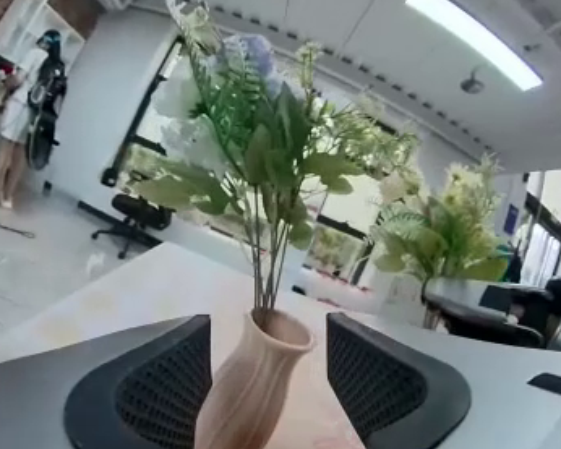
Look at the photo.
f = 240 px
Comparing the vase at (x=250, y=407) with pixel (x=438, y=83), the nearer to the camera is the vase at (x=250, y=407).
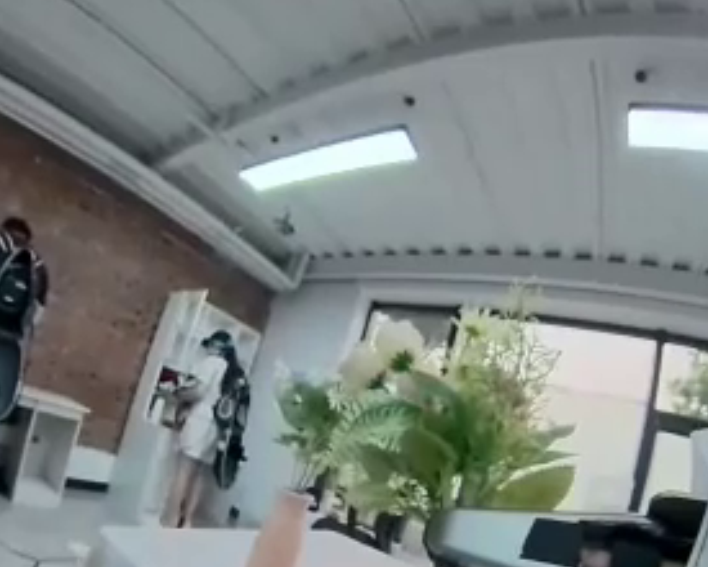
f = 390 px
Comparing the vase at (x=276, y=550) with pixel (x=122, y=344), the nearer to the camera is the vase at (x=276, y=550).
